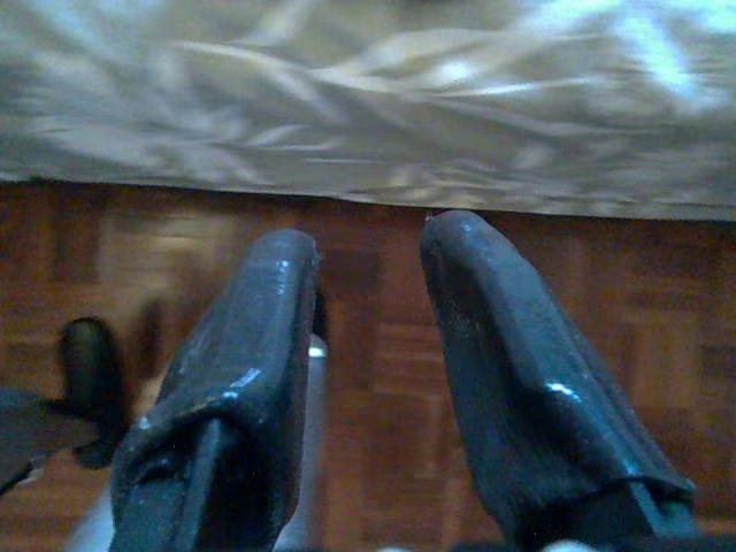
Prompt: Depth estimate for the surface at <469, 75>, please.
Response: 29.7 cm.

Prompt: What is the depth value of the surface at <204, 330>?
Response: 6.3 cm.

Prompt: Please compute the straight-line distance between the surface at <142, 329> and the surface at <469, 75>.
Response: 58.8 cm.

